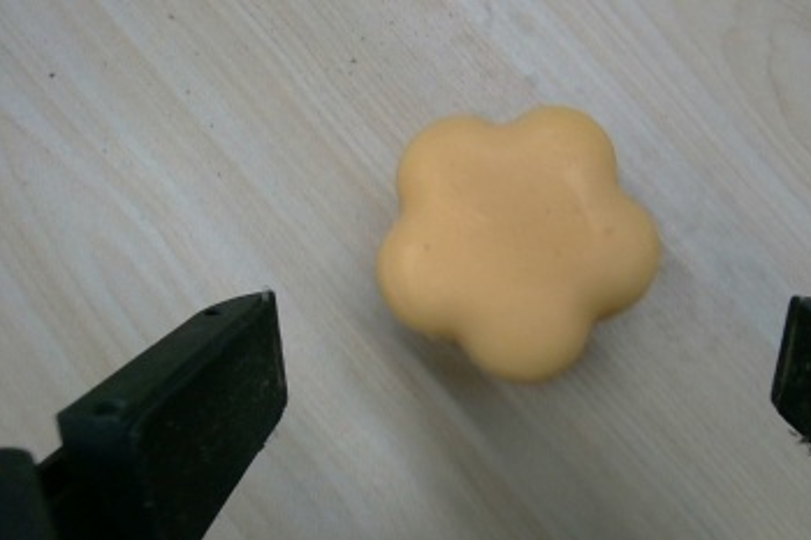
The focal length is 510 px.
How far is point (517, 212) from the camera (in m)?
0.109
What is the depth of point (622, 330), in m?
0.141
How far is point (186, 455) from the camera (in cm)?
6.3
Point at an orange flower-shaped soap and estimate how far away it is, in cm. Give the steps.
Pixel: (520, 249)
Endpoints: (412, 328), (609, 138)
Apparent size = √((609 − 412)² + (328 − 138)²) = 274 px
Real size ≈ 6.2 cm
Distance from the camera = focal length × real size / apparent size = 510 × 6.2 / 274 = 11.5 cm
